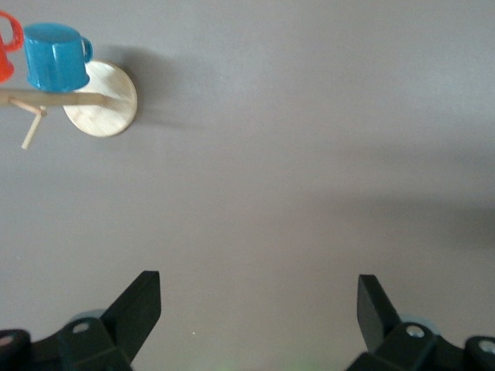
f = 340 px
Where does the blue cup at (x=58, y=53) sit laterally compared with the fingertips in inches? Roughly is fine. -> Left by 11 inches.
Along the approach axis only, how far from the fingertips to the blue cup at (x=58, y=53) in inches? Roughly is fine. -> 11 inches.
